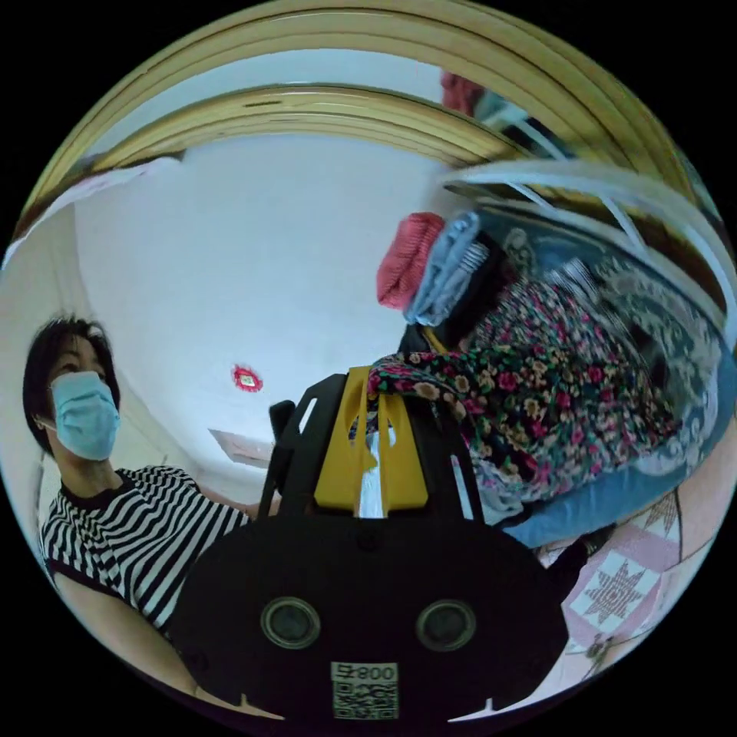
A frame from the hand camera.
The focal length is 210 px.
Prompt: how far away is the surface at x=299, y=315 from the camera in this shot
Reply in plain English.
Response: The distance between the lens and the surface at x=299, y=315 is 87.0 centimeters.

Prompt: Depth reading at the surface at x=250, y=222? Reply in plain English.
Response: Looking through the camera, the surface at x=250, y=222 is about 56.7 centimeters away.

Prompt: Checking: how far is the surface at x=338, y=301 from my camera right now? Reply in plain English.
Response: The camera sees the surface at x=338, y=301 at a depth of 82.7 centimeters.

